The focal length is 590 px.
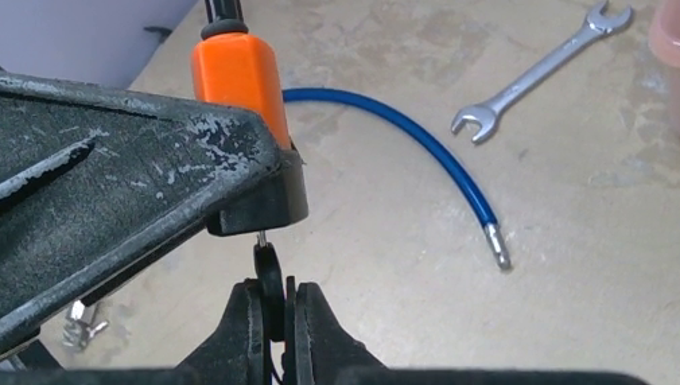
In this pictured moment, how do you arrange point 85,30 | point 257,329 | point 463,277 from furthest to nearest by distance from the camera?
point 85,30 > point 463,277 > point 257,329

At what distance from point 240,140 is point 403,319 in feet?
1.165

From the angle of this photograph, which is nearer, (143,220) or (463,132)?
(143,220)

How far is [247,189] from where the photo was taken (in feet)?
0.363

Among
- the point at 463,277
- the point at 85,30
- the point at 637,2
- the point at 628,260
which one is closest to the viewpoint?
the point at 628,260

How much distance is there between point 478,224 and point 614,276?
0.321ft

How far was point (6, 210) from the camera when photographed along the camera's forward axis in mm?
106

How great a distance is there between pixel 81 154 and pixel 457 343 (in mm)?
358

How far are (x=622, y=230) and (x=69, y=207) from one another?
0.393 m

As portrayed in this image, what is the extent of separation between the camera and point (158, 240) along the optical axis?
107mm

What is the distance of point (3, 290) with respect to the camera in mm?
106

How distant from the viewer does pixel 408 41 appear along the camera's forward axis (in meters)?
0.569

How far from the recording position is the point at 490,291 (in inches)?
16.88

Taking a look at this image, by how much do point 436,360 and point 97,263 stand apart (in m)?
0.351

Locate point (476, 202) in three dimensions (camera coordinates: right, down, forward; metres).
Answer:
(0.102, 0.007, 0.454)

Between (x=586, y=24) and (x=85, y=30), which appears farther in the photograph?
(x=85, y=30)

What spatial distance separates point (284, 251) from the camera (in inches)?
20.02

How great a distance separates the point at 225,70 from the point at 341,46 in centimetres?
49.7

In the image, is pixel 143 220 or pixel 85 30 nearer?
pixel 143 220

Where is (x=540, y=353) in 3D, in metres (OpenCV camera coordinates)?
(0.131, 0.105, 0.398)

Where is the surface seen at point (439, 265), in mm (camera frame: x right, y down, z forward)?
(74, 55, 452)

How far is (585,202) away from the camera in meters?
0.434

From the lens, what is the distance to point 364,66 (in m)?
0.576
